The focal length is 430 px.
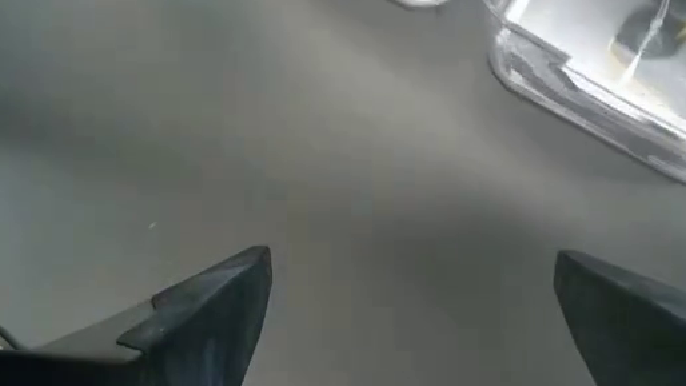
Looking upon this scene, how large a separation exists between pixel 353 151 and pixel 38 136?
0.748 ft

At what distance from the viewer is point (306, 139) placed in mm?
266

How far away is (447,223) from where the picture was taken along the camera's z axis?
0.802 feet

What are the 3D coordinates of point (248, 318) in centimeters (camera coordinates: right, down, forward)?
(-2.0, 2.7, 9.3)

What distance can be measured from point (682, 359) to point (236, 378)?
8.0 centimetres

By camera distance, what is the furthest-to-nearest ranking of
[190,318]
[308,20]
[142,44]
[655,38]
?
[142,44], [308,20], [655,38], [190,318]

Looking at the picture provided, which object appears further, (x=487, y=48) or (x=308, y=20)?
(x=308, y=20)

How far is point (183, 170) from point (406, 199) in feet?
0.479

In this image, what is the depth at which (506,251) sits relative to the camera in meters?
0.236

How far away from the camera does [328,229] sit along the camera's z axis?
0.263 meters

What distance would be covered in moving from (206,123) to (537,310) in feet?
0.752

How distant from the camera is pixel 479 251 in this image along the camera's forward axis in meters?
0.240

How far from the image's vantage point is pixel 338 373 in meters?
0.262

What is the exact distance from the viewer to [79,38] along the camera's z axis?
307 mm

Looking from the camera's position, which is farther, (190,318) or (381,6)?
(381,6)

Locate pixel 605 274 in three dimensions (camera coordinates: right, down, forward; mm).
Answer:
(54, 17, 85)

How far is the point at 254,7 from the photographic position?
274 millimetres

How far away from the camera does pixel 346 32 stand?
0.849 feet

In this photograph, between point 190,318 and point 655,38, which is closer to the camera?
point 190,318

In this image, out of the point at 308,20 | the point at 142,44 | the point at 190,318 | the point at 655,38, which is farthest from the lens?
the point at 142,44

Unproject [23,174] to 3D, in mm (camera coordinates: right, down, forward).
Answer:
(-226, -13, 320)

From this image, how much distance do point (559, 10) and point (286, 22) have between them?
0.159 meters

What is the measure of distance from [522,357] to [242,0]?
27.2cm
